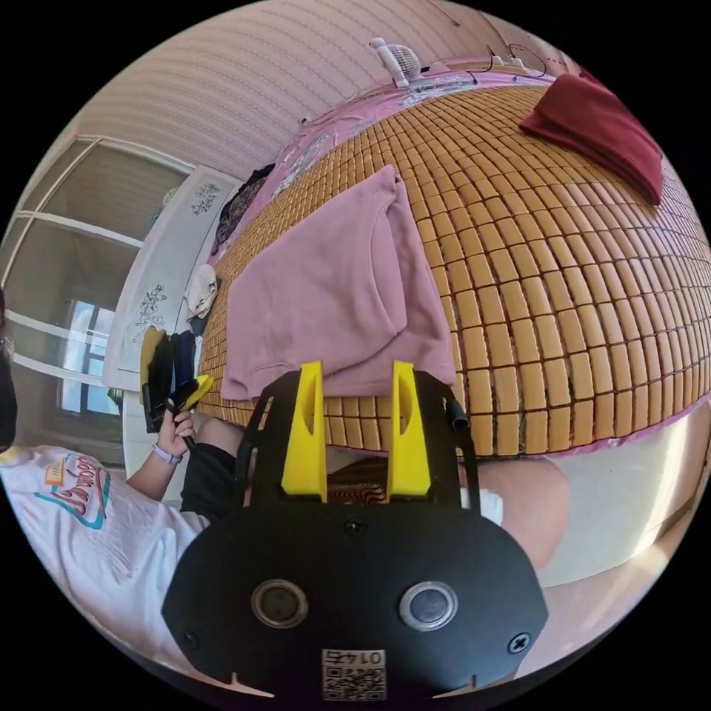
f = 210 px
checking depth order, the point at [502, 444] or the point at [243, 245] nearer the camera?
Answer: the point at [502, 444]
How much extra depth does the point at [239, 417] have over the point at [480, 406]?
Answer: roughly 248 mm
which of the point at [406, 204] and the point at [462, 378] does the camera see from farther away
Answer: the point at [406, 204]
Quick one: depth of the point at [364, 366]?
Answer: roughly 233 mm
Straight-line distance, the point at [462, 378] to the point at [480, 406]?
Answer: roughly 31 mm
